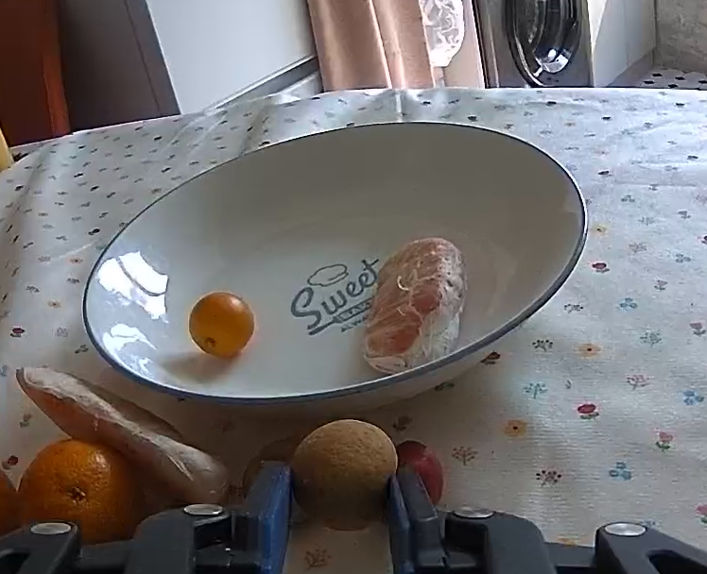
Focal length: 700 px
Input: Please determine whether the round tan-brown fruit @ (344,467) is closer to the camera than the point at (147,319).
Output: Yes.
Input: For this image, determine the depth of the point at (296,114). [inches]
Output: Approximately 19.2in.
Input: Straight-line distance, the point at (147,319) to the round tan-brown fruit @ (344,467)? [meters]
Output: Approximately 0.179m.
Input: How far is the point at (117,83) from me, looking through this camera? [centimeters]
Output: Approximately 110.0cm.
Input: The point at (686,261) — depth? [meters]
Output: Approximately 0.283m.
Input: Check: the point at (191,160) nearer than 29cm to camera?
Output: No.
